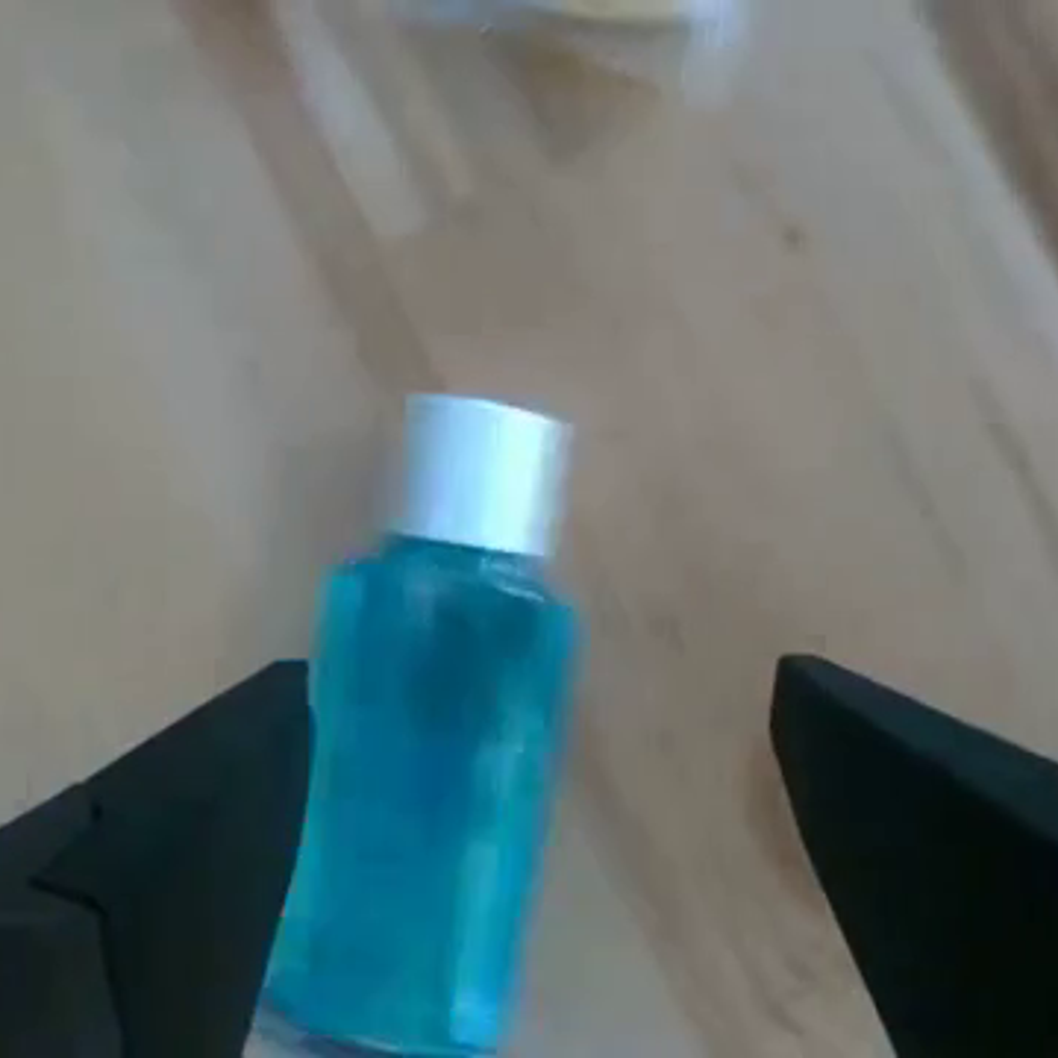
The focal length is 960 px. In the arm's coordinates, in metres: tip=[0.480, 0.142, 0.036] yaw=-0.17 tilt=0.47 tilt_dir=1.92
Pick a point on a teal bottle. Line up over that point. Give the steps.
Teal bottle: at (445, 621)
Where the gripper would land: (597, 661)
Offset right in the picture ≈ -0.019 m
Offset up in the picture ≈ 0.006 m
Picture right, in the arm's axes = (cos(yaw), sin(yaw)) = (cos(-0.17), sin(-0.17)) = (0.986, -0.169)
Picture up, in the arm's axes = (-sin(yaw), cos(yaw)) = (0.169, 0.986)
Move = offset right * picture right + offset up * picture up = -0.019 * (0.986, -0.169) + 0.006 * (0.169, 0.986) = (-0.018, 0.009) m
Goal = tip + move = (0.480, 0.142) + (-0.018, 0.009) = (0.462, 0.151) m
Distance to move = sqrt((-0.018)^2 + 0.009^2) = 0.02012 m
Lined up already (within 0.02 m)? 0.02012 >= 0.02, so no
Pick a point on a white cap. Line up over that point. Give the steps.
White cap: at (486, 451)
Where the gripper would land: (597, 661)
Offset right in the picture ≈ -0.014 m
Offset up in the picture ≈ 0.030 m
Picture right, in the arm's axes = (cos(yaw), sin(yaw)) = (cos(-0.17), sin(-0.17)) = (0.986, -0.169)
Picture up, in the arm's axes = (-sin(yaw), cos(yaw)) = (0.169, 0.986)
Move = offset right * picture right + offset up * picture up = -0.014 * (0.986, -0.169) + 0.030 * (0.169, 0.986) = (-0.009, 0.032) m
Goal = tip + move = (0.480, 0.142) + (-0.009, 0.032) = (0.471, 0.174) m
Distance to move = sqrt((-0.009)^2 + 0.032^2) = 0.033 m
Lined up already (within 0.02 m)? 0.033 >= 0.02, so no
